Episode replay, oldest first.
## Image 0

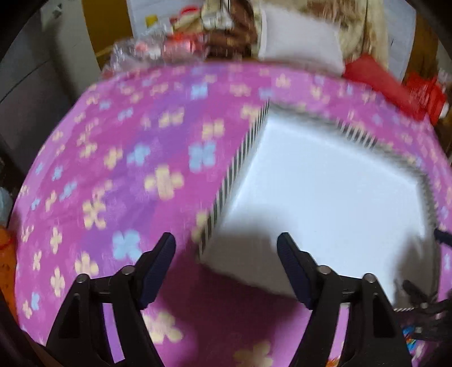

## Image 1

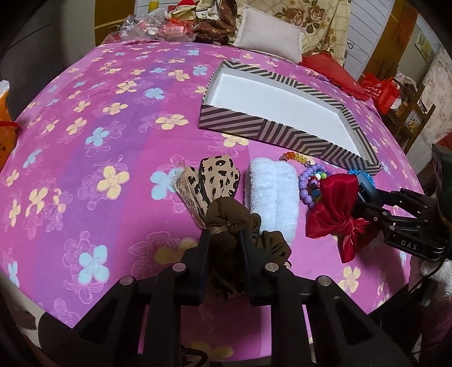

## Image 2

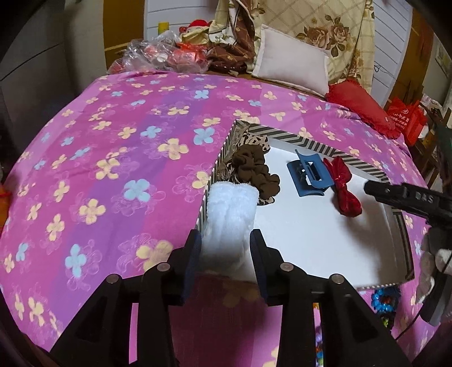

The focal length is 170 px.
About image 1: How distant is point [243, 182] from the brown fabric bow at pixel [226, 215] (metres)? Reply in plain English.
Looks like 0.071m.
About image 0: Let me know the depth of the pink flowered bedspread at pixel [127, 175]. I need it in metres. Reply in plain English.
About 0.208m.
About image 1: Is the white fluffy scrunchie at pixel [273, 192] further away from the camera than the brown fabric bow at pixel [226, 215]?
yes
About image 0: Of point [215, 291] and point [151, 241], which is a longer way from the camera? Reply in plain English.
Point [151, 241] is further.
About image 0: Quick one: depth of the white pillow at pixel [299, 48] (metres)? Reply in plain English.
The depth is 0.482m.
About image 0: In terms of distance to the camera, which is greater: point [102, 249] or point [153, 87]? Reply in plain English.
I think point [153, 87].
